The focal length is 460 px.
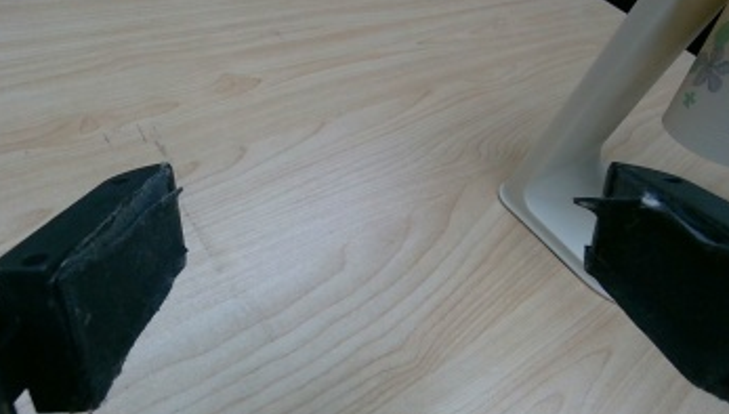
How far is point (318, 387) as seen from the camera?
0.712 ft

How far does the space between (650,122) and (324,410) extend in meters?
0.42

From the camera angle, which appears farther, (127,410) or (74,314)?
(127,410)

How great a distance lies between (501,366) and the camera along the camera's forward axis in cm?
24.7

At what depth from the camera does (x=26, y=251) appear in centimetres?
6.2

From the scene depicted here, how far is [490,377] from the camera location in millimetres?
241

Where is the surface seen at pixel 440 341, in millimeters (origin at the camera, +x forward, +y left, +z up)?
(247, -40, -72)

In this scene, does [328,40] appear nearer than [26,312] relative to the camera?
No

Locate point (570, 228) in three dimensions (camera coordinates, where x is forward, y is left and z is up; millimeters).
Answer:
(310, -139, -14)

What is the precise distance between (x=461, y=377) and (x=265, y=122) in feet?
0.68

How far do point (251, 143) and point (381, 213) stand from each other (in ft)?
0.33

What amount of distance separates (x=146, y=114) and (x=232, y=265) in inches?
5.17

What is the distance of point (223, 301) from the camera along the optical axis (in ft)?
0.76

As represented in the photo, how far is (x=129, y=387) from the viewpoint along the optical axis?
19.7 cm

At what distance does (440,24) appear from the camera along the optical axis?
0.48 meters

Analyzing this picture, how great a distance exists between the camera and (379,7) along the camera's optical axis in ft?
1.54

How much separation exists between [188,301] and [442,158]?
0.667ft

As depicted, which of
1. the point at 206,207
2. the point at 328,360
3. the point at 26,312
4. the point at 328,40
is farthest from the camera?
the point at 328,40

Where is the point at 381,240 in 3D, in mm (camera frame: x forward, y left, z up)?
(280, -10, -20)

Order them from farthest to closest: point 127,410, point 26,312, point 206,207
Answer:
point 206,207 → point 127,410 → point 26,312

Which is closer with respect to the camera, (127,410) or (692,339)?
(692,339)

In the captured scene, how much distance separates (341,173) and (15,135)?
0.20 m

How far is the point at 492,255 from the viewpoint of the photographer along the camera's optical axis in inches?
11.57
